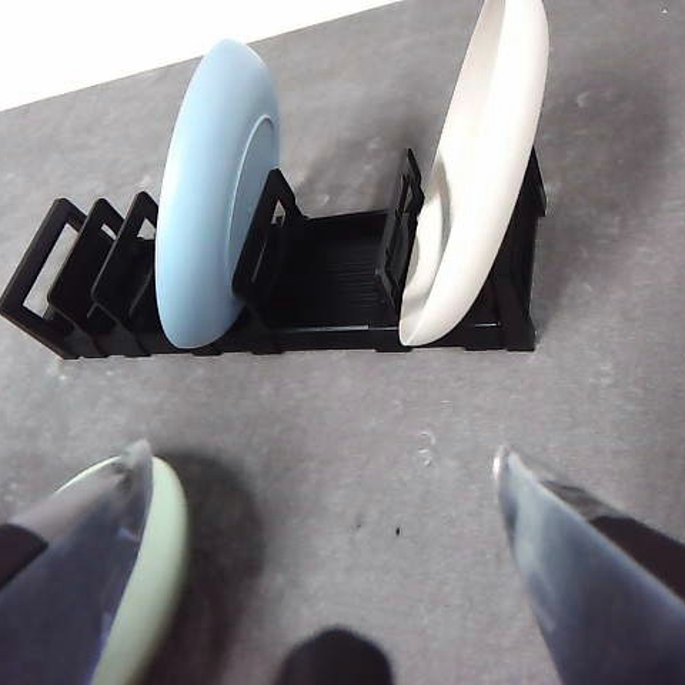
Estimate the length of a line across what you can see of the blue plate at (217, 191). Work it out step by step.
Real size ~ 18.2 cm
Opposite edges: (175, 347), (250, 49)
Size in the image = sqrt((250 - 175)**2 + (347 - 49)**2) = 307 px
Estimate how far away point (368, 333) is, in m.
0.417
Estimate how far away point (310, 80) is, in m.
0.633
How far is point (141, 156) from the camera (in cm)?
69.1
